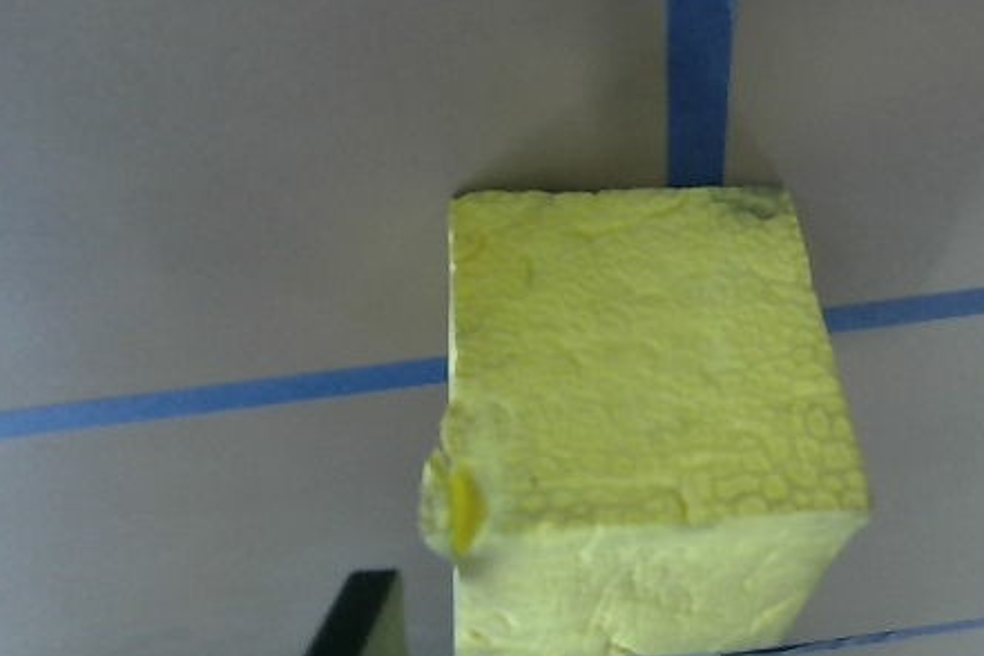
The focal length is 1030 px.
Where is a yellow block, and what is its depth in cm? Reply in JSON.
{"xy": [645, 487], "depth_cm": 13.9}
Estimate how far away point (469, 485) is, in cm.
13.7
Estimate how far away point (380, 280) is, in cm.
19.2
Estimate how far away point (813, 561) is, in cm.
15.3
